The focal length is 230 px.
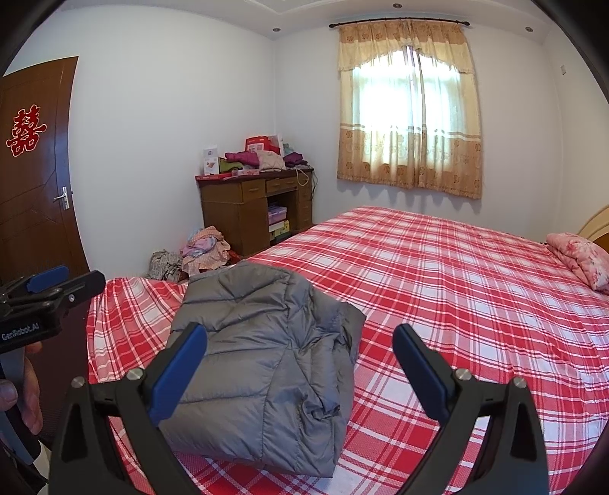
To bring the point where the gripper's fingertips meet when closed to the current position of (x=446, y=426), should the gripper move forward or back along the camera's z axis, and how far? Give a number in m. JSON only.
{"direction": "back", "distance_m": 0.084}

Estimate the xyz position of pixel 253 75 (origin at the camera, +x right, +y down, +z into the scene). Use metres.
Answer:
(-0.520, -2.187, 2.120)

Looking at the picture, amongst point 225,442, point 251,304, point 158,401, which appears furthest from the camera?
point 251,304

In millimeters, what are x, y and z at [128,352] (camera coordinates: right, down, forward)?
(-330, 184, 340)

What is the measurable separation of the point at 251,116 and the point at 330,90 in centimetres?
96.3

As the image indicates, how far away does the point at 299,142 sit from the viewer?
256.5 cm

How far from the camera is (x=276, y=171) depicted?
6.897 feet

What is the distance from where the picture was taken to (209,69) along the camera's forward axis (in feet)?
5.46

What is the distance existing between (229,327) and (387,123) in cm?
235.0

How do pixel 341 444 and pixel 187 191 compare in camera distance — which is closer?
pixel 341 444

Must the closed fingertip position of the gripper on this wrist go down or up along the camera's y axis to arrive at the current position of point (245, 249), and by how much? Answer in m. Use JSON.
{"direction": "up", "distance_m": 0.118}

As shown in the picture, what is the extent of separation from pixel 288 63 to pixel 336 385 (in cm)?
328.7

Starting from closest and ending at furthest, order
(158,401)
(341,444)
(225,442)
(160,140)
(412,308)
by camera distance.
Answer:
(158,401) < (225,442) < (341,444) < (412,308) < (160,140)

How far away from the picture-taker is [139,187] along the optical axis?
154.3cm

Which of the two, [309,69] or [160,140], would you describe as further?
[309,69]

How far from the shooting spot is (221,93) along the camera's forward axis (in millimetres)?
1896

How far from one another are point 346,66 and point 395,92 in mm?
634

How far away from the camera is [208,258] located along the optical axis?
1860 mm

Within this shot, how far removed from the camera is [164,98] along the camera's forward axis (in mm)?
1438

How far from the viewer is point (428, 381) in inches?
2.86

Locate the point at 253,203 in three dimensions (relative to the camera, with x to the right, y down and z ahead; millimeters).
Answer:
(-375, -467, 1937)

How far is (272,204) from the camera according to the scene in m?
2.40

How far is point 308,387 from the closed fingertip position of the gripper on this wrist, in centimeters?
15.3

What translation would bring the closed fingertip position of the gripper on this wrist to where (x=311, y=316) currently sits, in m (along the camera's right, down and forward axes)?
(0.020, 0.052, 0.218)

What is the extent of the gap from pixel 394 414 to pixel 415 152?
2245 millimetres

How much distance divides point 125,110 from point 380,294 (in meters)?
2.13
